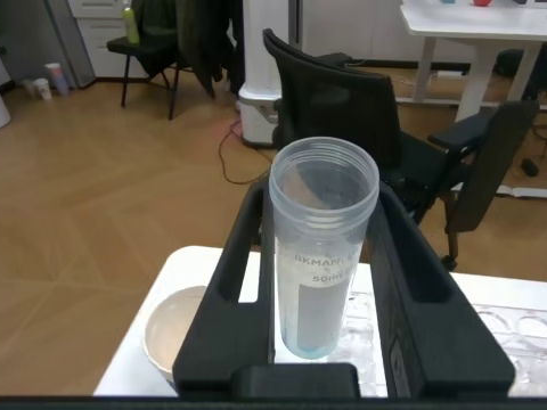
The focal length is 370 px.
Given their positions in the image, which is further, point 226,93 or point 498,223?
point 226,93

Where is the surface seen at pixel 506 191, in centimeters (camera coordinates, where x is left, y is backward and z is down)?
(-106.0, -162.1, -5.9)

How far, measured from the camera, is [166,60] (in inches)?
96.07

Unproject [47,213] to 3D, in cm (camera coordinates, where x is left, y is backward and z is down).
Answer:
(99.4, -164.7, 3.8)

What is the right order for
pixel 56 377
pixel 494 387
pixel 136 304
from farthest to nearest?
pixel 136 304
pixel 56 377
pixel 494 387

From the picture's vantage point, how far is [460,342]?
7.1cm

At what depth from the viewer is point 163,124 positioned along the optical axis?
7.403ft

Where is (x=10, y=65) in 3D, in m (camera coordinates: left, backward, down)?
(1.855, -2.645, -0.988)

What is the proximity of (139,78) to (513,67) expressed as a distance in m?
2.752

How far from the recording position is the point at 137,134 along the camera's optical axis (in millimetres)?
2165

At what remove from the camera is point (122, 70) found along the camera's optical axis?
2780 mm

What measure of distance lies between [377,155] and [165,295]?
1.848 feet

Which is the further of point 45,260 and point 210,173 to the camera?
point 210,173

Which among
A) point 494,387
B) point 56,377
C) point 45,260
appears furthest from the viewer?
point 45,260

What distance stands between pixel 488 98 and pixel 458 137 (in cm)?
202.6

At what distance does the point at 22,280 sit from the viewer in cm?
135.8

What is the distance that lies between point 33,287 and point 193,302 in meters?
1.314

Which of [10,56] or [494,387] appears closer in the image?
[494,387]

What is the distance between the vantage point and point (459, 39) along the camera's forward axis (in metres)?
1.229

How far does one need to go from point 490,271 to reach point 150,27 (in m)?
2.286

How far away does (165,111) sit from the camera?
2396mm

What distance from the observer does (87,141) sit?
212.5cm

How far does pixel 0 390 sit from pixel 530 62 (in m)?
2.847
